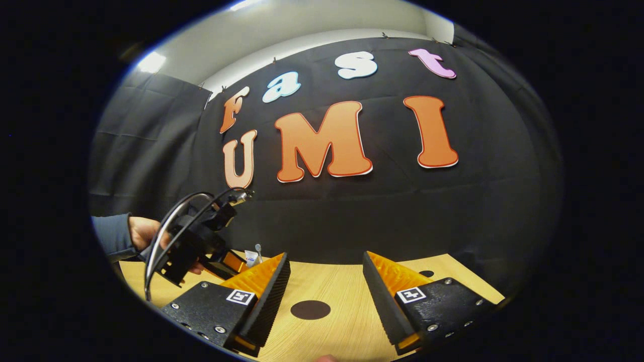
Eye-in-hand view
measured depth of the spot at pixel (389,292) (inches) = 2.8
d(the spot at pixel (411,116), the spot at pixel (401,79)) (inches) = 7.4
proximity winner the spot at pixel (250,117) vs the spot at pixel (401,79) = spot at pixel (401,79)
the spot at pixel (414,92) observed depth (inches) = 15.3
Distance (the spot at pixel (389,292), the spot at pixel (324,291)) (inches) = 14.7
